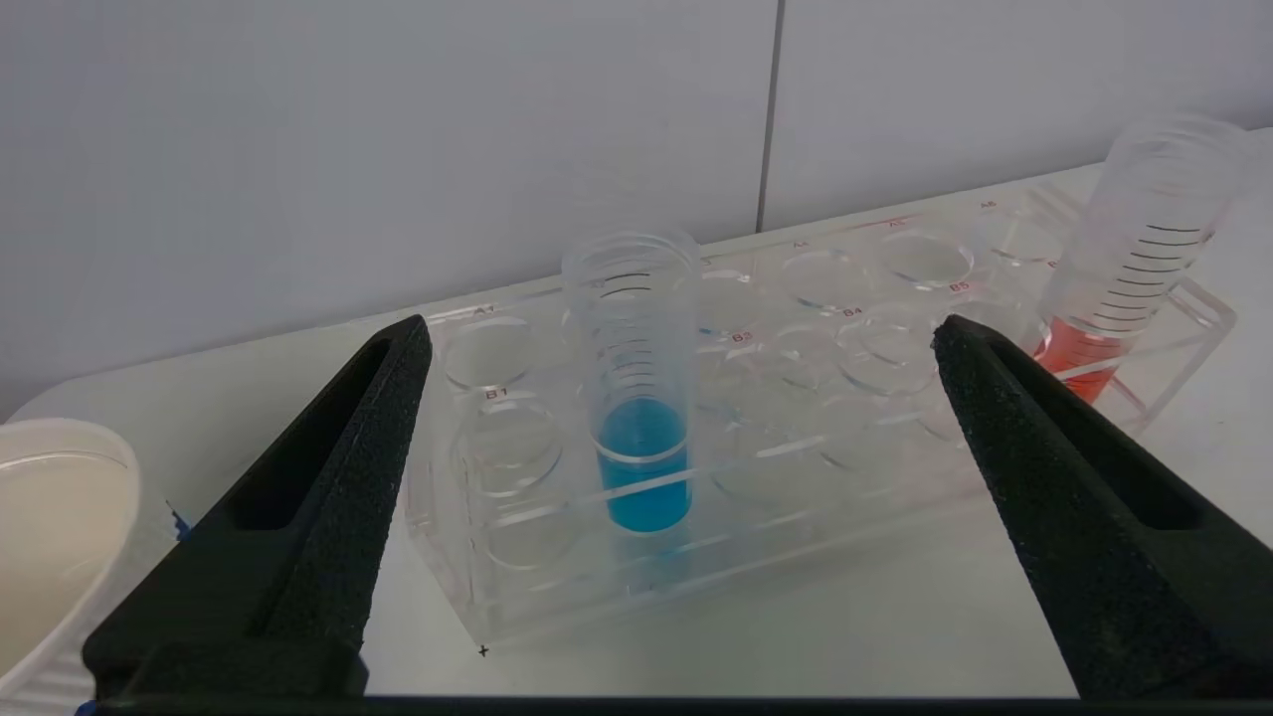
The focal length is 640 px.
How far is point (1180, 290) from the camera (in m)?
0.323
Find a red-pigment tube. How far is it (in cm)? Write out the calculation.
Position in the image: (1125, 248)
Endpoints: (1084, 210), (1181, 277)
Size in pixels = √((1181 − 1084)² + (277 − 210)²) = 118 px
True size ≈ 3.0 cm
Depth = focal length × true size / size in pixels = 640 × 3.0 / 118 = 16.3 cm
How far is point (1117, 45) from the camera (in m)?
0.346
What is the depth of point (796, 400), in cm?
25.4
